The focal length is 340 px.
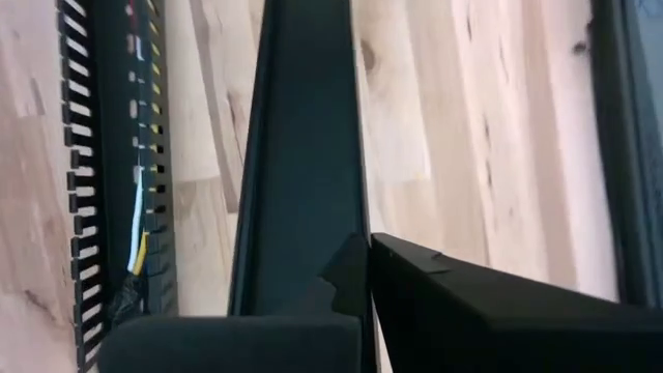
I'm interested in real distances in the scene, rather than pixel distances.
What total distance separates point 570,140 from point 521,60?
8.9 centimetres

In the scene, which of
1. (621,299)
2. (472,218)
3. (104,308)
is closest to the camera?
(104,308)

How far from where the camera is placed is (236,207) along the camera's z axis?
0.270m

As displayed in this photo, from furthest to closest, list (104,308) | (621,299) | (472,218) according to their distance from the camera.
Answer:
(621,299) > (472,218) > (104,308)

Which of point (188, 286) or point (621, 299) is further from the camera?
point (621, 299)

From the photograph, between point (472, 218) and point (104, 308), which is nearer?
point (104, 308)

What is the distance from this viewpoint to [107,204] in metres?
0.249

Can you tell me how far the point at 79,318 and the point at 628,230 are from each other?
0.465 metres

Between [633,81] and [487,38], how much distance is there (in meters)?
0.144

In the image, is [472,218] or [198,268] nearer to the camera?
[198,268]

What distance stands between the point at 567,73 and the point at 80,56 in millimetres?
403

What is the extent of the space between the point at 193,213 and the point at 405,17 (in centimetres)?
24.2

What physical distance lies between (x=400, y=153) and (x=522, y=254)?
15.1 centimetres

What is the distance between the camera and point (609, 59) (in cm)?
30.9

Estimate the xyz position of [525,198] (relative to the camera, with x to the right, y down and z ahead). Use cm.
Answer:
(17.9, 0.9, 31.0)

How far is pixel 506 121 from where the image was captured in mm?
304

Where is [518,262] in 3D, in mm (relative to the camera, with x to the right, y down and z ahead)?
(173, 69, 311)

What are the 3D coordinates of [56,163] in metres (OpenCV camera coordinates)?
(-0.208, -0.019, 0.250)

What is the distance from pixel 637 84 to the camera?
308mm

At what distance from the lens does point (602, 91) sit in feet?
1.035

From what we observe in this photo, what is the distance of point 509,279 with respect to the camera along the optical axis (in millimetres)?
59

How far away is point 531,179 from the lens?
0.310 m

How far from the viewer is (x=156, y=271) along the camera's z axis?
0.248 meters
